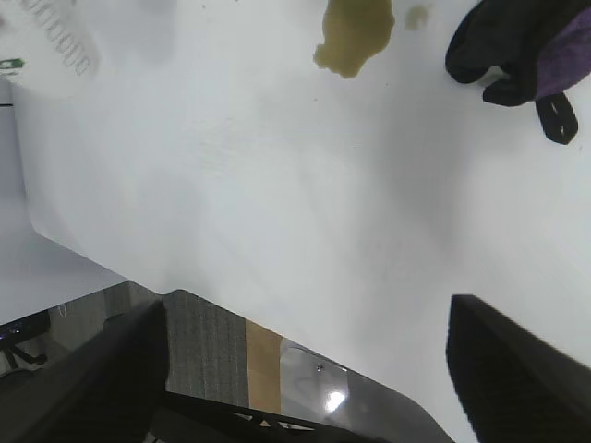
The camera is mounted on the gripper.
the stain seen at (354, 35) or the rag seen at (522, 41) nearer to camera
rag

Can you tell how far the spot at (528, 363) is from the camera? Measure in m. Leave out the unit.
0.086

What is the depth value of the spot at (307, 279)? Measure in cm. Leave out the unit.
44.0

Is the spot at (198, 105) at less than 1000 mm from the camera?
yes

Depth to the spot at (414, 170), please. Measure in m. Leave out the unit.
0.356

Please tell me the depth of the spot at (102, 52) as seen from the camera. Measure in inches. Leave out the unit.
22.7

